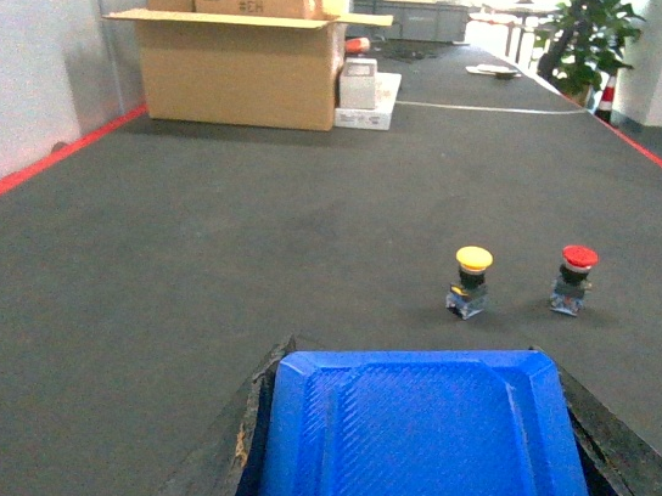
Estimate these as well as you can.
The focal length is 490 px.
From where the picture was taken, the spot at <29, 484> is about 0.385 metres away.
From where the picture was taken, the spot at <516, 383> is about 0.077 metres away.
Measured from the camera, the spot at <416, 314> is 0.572 metres away.
The image puts the spot at <573, 180> at a depth of 0.987 metres.
In camera coordinates, the spot at <465, 265> has a depth of 0.536 metres.
Along the camera's viewing axis, the spot at <44, 427> is 0.432 metres out.
The distance between the camera and the spot at <190, 320> comes out to 0.562 metres.
